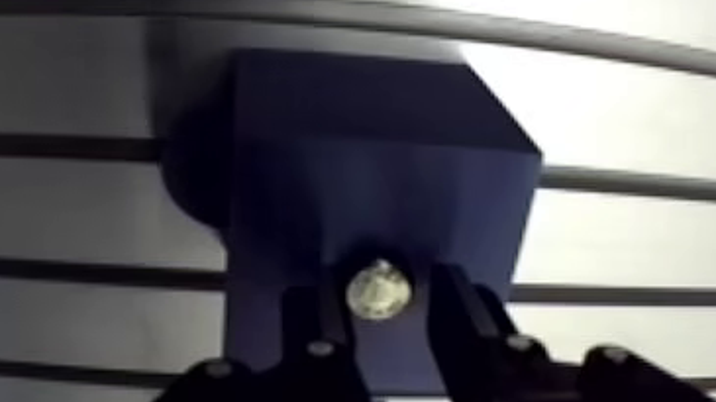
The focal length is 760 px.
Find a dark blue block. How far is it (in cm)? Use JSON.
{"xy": [385, 157], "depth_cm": 17.0}
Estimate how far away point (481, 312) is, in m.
0.150
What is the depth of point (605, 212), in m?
0.258
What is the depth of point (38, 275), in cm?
27.3
